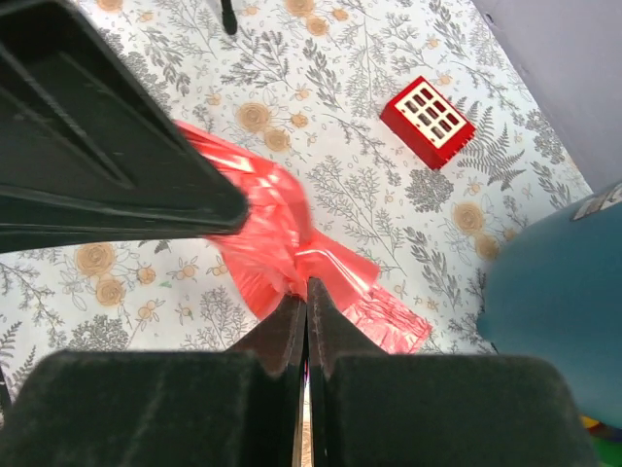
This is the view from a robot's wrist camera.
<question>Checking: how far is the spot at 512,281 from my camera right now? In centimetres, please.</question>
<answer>36.8 cm.</answer>
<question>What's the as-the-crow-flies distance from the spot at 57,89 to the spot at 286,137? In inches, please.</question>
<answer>14.4 in.</answer>
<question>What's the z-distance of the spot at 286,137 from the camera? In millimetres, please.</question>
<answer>460 mm.</answer>
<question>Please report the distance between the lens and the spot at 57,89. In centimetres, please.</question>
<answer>10.7 cm.</answer>
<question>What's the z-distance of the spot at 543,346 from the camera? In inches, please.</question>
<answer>12.8 in.</answer>
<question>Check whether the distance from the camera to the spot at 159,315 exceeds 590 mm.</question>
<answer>No.</answer>
